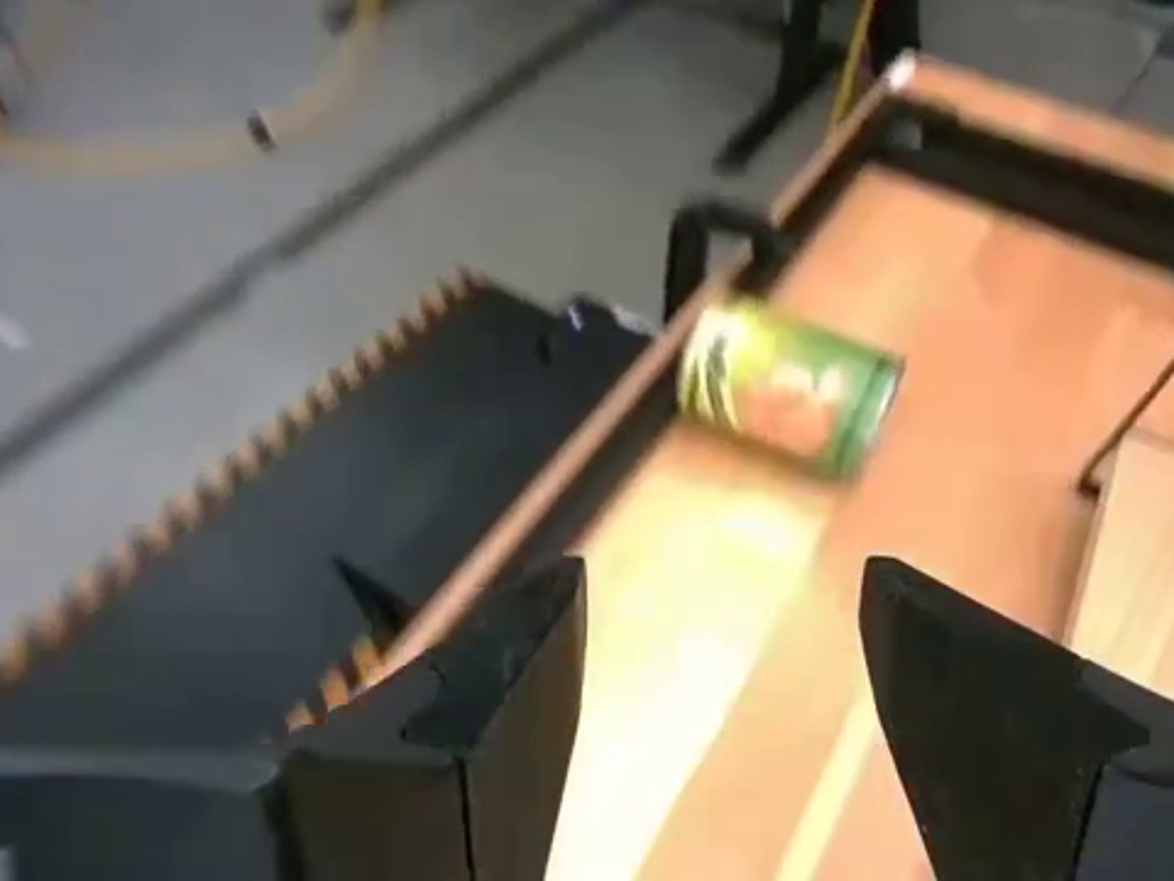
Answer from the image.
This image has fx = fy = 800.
the green can measured length - 101 millimeters
the green can span across - 65 millimeters
